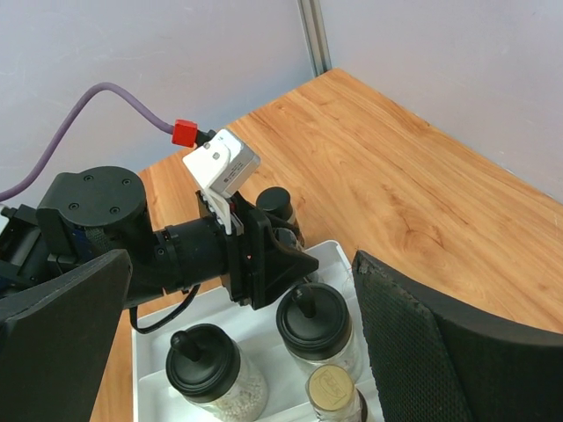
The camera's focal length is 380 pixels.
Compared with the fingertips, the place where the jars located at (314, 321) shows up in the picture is lower.
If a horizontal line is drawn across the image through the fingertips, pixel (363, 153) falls above it.
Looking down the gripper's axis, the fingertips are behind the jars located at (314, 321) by 49 millimetres.
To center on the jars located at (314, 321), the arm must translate right.
